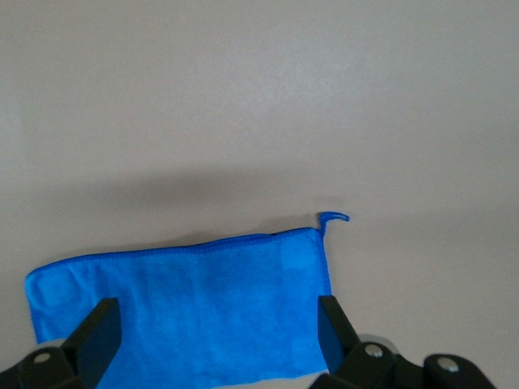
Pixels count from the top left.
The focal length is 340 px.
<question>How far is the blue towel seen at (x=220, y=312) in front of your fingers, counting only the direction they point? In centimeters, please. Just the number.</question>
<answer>14.8</answer>
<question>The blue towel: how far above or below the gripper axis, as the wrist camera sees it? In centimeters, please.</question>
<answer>down: 8.3</answer>
